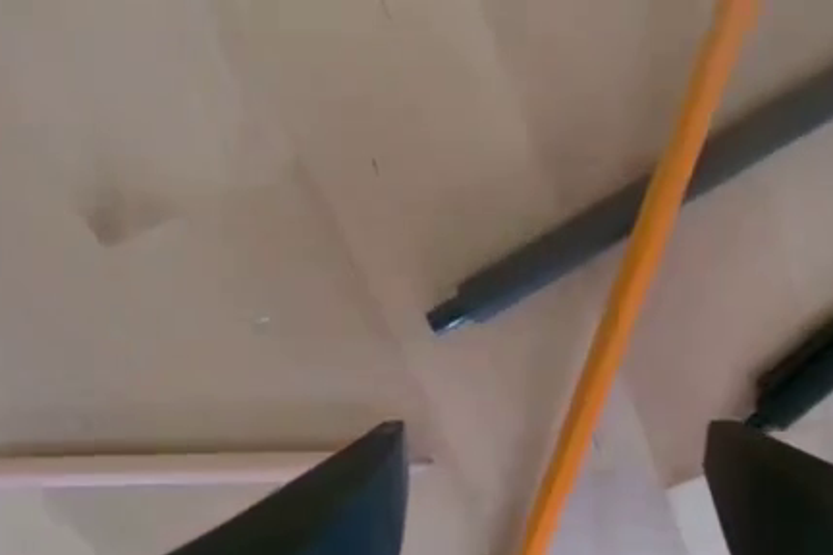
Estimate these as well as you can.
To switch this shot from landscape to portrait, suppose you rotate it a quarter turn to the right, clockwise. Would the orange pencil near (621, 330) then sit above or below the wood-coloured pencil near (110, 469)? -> below
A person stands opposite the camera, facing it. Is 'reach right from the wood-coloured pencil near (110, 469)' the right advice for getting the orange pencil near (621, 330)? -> no
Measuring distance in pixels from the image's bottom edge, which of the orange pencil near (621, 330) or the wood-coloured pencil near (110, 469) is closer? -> the wood-coloured pencil
